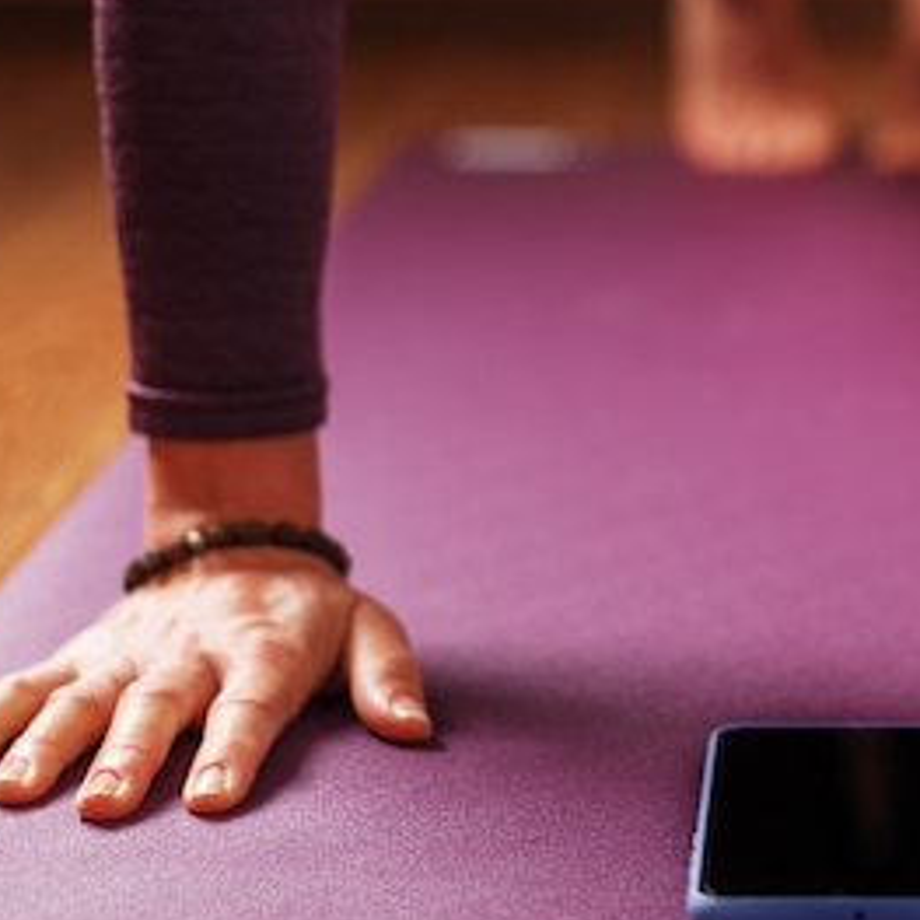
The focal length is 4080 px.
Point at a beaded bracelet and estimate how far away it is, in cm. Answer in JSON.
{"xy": [232, 540], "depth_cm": 121.6}
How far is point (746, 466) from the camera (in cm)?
146.4
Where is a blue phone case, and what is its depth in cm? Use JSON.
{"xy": [841, 900], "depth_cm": 105.6}
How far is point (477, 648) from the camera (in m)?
1.258
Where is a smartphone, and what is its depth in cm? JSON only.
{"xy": [837, 834], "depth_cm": 109.1}
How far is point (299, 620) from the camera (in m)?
1.195
